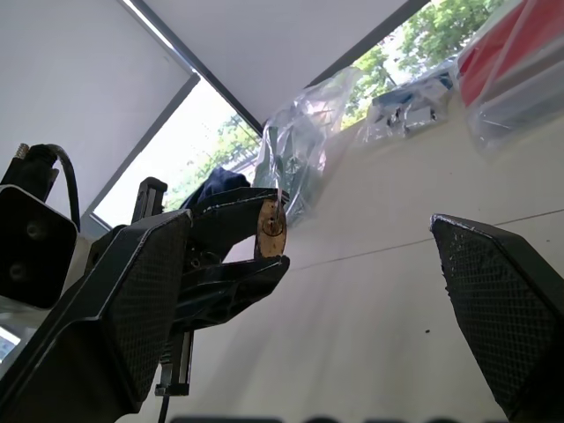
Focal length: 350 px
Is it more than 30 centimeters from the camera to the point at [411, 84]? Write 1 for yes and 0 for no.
1
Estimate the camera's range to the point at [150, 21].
The camera depth at the point at [150, 21] is 85.8 centimeters.
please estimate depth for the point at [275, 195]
The point at [275, 195] lies at roughly 14.8 centimeters from the camera.
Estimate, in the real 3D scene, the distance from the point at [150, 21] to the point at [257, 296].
The actual distance between the point at [150, 21] and the point at [257, 296] is close to 93.1 centimeters.
